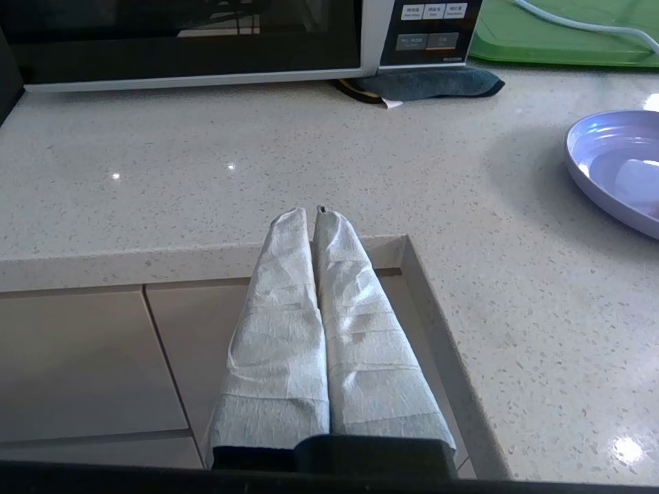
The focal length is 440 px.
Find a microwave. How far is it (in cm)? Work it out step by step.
Pixel: (90, 45)
Edge pixels: (9, 45), (469, 45)
Size in the image = 469 - 9 = 460 px
Actual size: about 48.3 cm
Distance from the camera = focal length * actual size / size in the image = 440 * 48.3 / 460 = 46.2 cm
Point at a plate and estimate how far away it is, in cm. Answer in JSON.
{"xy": [634, 149], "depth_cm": 43.0}
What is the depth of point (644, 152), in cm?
42.8
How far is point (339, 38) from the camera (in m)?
0.459
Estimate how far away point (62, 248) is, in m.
0.348
